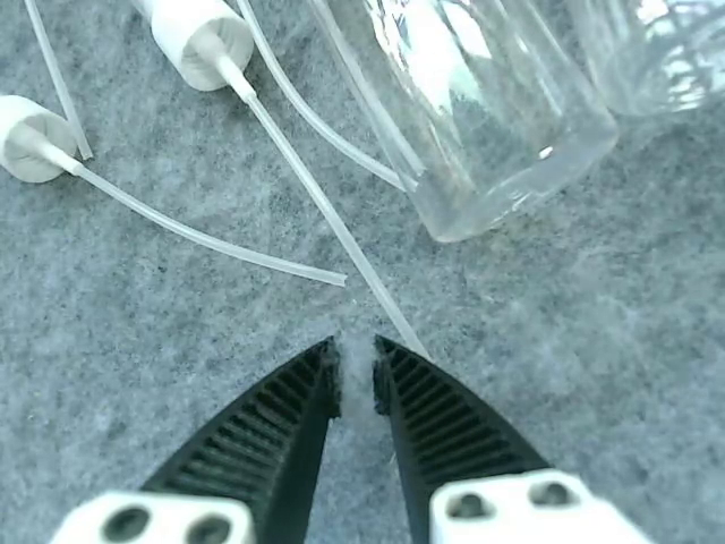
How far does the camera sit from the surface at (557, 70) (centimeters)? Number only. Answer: 12.4
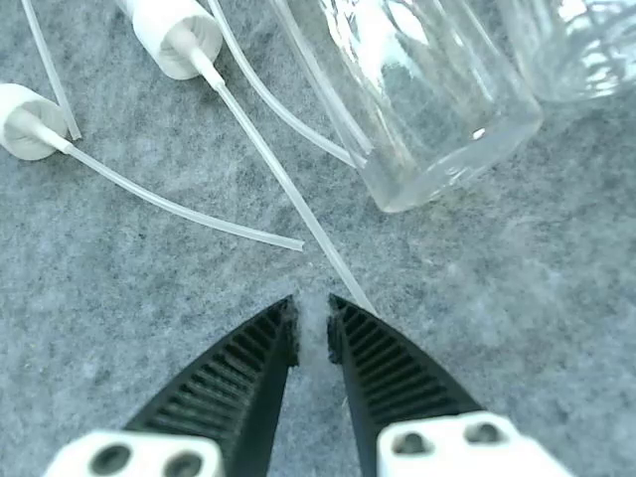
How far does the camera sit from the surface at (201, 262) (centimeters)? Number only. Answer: 14.7
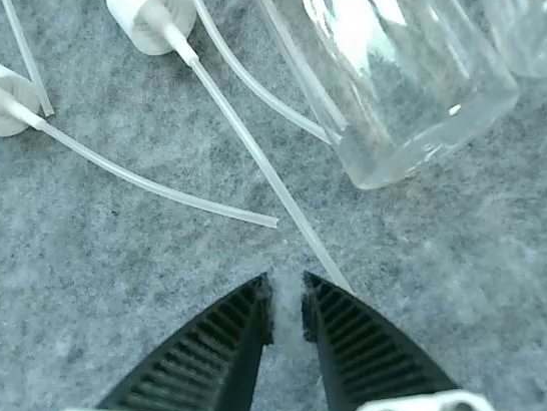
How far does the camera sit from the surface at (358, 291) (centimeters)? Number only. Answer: 13.1
